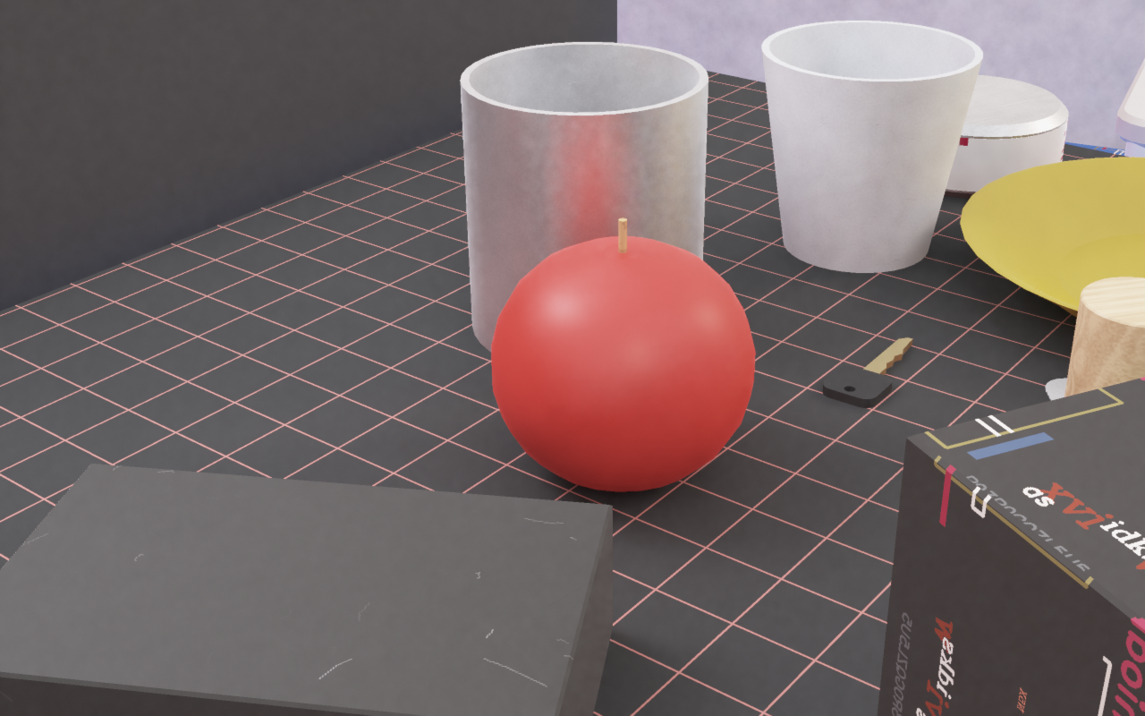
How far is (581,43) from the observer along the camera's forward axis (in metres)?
0.564

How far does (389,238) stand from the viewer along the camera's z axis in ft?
2.117

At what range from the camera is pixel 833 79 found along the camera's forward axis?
56.1 centimetres

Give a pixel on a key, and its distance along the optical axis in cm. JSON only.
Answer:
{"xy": [866, 379], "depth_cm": 51.9}

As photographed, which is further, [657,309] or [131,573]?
[657,309]

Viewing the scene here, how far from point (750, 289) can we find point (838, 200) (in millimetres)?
49

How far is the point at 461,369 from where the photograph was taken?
537mm

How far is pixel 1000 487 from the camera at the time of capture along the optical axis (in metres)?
0.241

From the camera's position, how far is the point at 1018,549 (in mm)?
233

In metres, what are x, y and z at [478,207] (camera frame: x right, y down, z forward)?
(-0.033, -0.053, 0.527)

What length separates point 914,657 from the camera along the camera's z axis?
10.56 inches

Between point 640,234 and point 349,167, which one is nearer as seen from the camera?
point 640,234

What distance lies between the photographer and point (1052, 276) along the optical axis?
58.8 cm

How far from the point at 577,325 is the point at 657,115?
0.344 ft

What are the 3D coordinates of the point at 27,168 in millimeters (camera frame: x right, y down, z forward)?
(-223, -77, 608)

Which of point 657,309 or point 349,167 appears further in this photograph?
point 349,167

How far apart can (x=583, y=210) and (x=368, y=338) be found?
107 millimetres

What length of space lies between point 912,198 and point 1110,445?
0.349m
